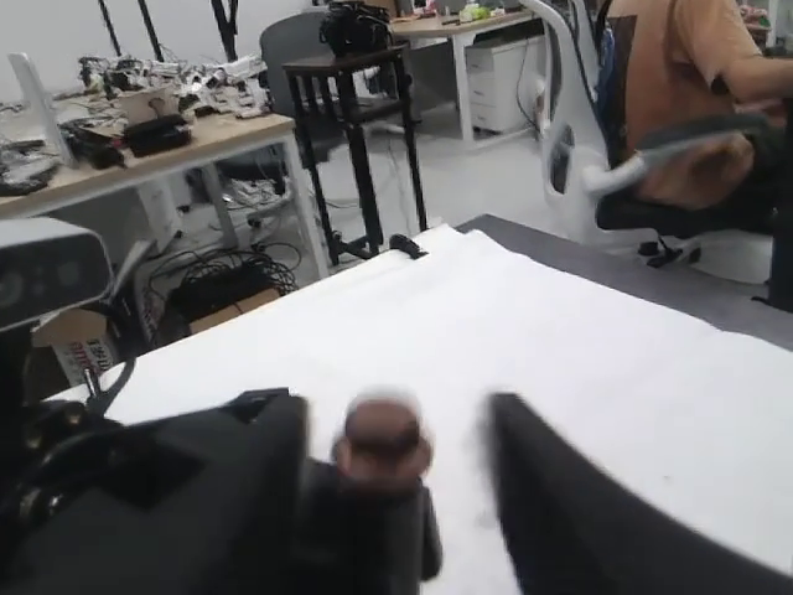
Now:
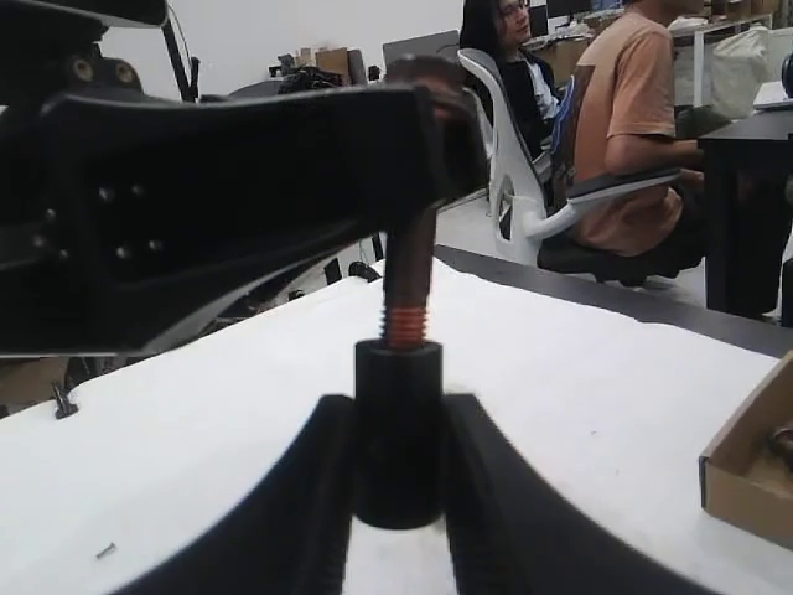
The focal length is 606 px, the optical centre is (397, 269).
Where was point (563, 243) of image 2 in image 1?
[621, 197]
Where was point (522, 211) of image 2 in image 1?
[582, 164]
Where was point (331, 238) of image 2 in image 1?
moved
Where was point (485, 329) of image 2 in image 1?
[540, 327]
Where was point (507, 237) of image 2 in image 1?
[560, 190]
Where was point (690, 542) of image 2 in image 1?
out of view
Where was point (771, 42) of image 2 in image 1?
out of view
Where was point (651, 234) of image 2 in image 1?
[720, 189]
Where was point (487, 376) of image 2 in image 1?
[543, 390]
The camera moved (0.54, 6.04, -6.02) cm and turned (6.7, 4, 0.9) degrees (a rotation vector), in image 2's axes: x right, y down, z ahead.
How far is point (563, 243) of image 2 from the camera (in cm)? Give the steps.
In image 1: (621, 197)
Lens distortion: small
Corrected for the turn = (621, 197) rotated by (-6.7, -4, -0.9) degrees = (572, 266)
Disparity in y = 266 - 243 = 23 px
Pixels from centre = 266 - 269 = -3 px
Depth = (focal length · move down - pixels from centre · move ahead) / disparity = (606 · 6.04 - (-3) · (-6.02)) / 23 = (3660.24 - 18.06) / 23 = 3642.18 / 23 = 158.4 cm
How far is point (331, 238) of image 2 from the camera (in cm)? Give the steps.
In image 1: it moved, so can't triangulate
Depth by eye ≈ 11.7 cm
